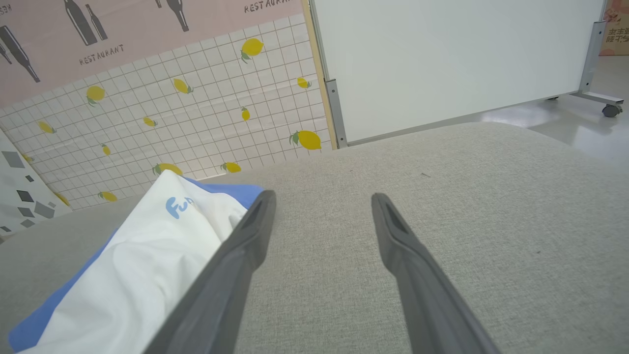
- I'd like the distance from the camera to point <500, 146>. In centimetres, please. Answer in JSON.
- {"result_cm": 33}
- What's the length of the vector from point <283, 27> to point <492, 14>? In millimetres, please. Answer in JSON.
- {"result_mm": 770}
